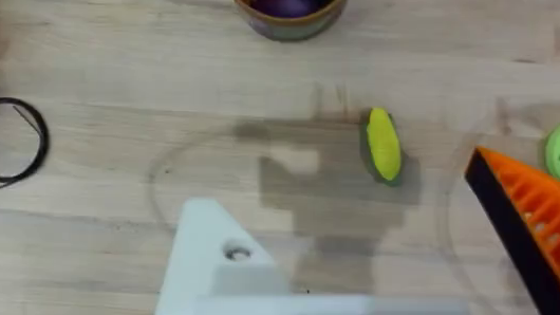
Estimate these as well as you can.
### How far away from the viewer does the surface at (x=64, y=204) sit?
48.1 centimeters

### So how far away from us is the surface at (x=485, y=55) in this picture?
48.7 centimeters

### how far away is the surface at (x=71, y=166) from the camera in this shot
48.5 centimeters

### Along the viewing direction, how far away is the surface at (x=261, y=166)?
48.1 centimeters

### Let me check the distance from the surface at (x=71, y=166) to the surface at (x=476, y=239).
50.8 centimeters

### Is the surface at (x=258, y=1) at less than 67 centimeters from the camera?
yes

